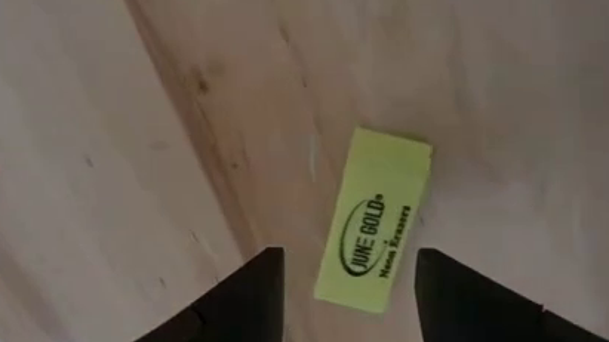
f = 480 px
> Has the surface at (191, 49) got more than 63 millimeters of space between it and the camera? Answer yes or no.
yes
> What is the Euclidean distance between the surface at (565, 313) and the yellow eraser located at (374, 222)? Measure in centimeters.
6.6 centimeters
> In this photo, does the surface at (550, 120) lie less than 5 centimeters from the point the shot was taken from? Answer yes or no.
no
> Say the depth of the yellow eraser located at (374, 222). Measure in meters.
0.127 meters
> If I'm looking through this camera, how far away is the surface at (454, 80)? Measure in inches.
4.7 inches
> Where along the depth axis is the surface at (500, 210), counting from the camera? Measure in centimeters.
12.9 centimeters
